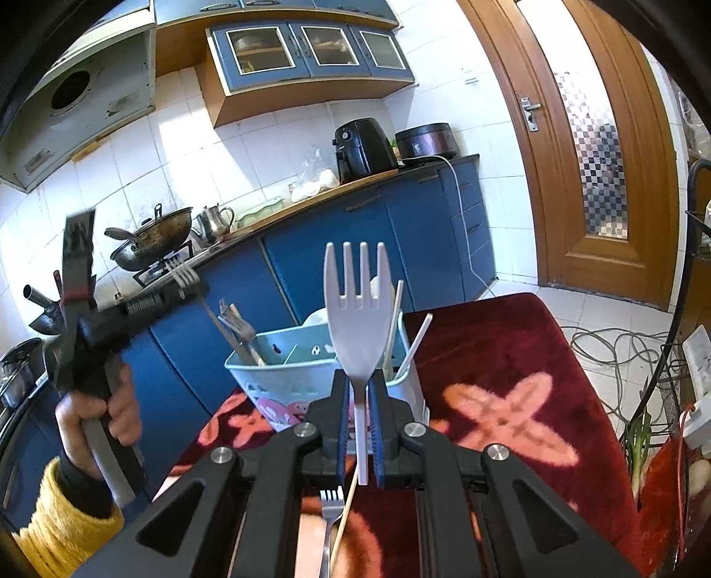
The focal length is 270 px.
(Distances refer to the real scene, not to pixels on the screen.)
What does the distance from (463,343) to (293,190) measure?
99.3 centimetres

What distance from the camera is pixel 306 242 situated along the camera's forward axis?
0.777 metres

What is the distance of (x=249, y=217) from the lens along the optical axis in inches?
40.66

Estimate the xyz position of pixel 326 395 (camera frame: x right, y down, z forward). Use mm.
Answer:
(-27, 78, 237)

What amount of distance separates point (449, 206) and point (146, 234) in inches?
47.65

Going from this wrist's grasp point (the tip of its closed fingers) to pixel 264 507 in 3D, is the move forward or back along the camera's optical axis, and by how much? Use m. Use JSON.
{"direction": "back", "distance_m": 0.081}

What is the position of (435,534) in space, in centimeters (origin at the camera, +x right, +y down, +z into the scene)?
(1.6, 4.7, 4.0)

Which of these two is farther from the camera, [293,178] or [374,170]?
[293,178]

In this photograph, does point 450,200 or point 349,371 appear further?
point 450,200

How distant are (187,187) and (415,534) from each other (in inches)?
50.72

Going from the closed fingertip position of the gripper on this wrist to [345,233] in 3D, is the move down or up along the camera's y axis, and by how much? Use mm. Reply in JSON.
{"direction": "up", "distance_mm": 276}

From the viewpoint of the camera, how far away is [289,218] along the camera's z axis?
73.0 cm

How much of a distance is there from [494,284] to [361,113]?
1328mm

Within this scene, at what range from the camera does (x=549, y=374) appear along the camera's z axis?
0.267m

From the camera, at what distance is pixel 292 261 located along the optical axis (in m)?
0.763

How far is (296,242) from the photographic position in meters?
0.759

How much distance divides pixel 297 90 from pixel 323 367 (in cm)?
124.1

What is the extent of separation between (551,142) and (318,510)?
1.534 m

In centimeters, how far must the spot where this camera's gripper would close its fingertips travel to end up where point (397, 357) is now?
14.1

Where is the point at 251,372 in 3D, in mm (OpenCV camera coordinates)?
(-105, 64, 253)

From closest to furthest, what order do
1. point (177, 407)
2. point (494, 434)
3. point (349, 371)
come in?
point (349, 371) < point (494, 434) < point (177, 407)

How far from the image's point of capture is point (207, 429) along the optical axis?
0.381 meters

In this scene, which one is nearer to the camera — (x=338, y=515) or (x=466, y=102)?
(x=338, y=515)

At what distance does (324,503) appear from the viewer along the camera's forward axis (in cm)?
22.1

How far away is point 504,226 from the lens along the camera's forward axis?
1.352 meters

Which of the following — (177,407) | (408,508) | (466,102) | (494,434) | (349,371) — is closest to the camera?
(349,371)

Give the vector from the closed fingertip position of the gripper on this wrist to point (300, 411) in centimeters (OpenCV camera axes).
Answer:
(-5.7, 6.5, 12.3)
